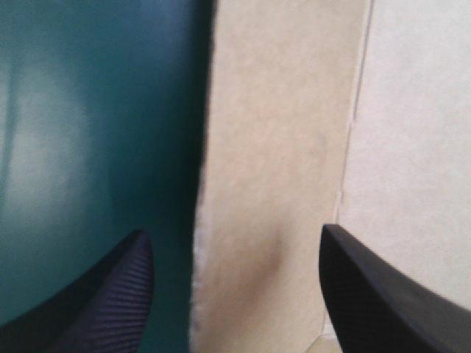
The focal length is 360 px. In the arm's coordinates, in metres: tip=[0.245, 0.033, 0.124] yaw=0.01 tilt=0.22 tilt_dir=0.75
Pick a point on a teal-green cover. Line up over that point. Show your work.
Teal-green cover: pixel (88, 111)
Spot straight below the gripper: (216, 200)
Offset right in the image ~ -0.053 m
Offset up in the image ~ 0.045 m
Image right, in the arm's axes = (cos(yaw), sin(yaw)) = (cos(0.01), sin(0.01)) = (1.000, 0.010)
Image up, in the arm's axes = (-sin(yaw), cos(yaw)) = (-0.010, 1.000)
Move = offset right * image right + offset up * image up = -0.053 * (1.000, 0.010) + 0.045 * (-0.010, 1.000) = (-0.053, 0.044) m
Target = tip + move = (0.245, 0.033) + (-0.053, 0.044) = (0.192, 0.077) m
Distance to move = sqrt((-0.053)**2 + 0.044**2) = 0.069 m
Already lined up (within 0.02 m)? 0.069 >= 0.02, so no
